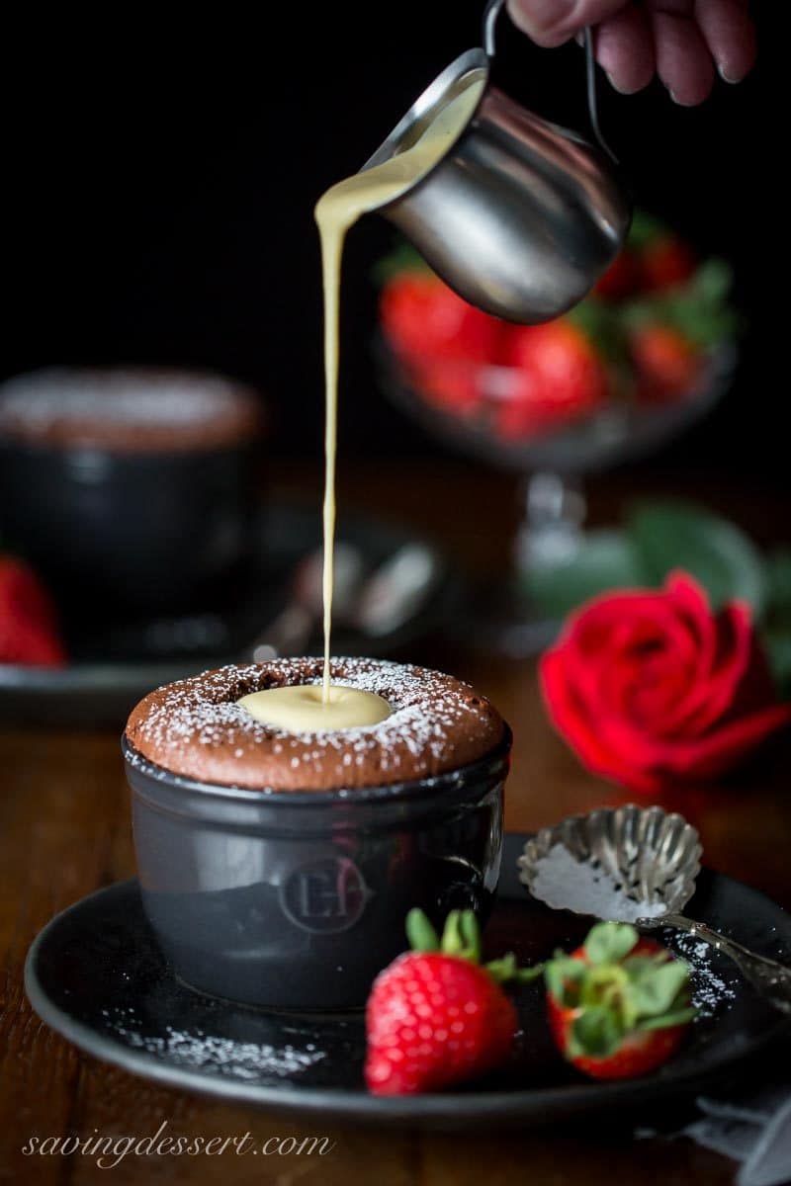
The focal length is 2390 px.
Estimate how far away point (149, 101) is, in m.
1.293
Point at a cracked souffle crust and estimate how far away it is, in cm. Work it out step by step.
Position in the image: (314, 758)
Endpoints: (126, 729), (503, 725)
Size in the image = sqrt((503 - 126)**2 + (729 - 725)**2) = 377 px
Physical size ~ 9.0 cm
Depth = focal length * physical size / size in the image = 2390 * 9.0 / 377 = 57.1 cm
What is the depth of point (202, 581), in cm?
91.8
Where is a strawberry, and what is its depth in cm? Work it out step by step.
Position in the image: (439, 1012)
Endpoints: (398, 1095), (475, 917)
Size in the image = sqrt((475 - 398)**2 + (1095 - 917)**2) = 194 px
Physical size ~ 4.3 cm
Depth = focal length * physical size / size in the image = 2390 * 4.3 / 194 = 53.0 cm
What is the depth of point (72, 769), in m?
0.769
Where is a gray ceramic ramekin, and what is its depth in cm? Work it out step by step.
Position in the image: (307, 874)
Endpoints: (143, 899), (499, 849)
Size in the image = sqrt((499 - 143)**2 + (899 - 849)**2) = 359 px
Physical size ~ 8.5 cm
Depth = focal length * physical size / size in the image = 2390 * 8.5 / 359 = 56.6 cm
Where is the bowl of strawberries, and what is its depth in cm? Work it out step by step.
Position in the image: (566, 360)
Endpoints: (385, 378), (733, 338)
Size in the image = sqrt((733 - 385)**2 + (378 - 338)**2) = 350 px
Physical size ~ 14.1 cm
Depth = focal length * physical size / size in the image = 2390 * 14.1 / 350 = 96.3 cm
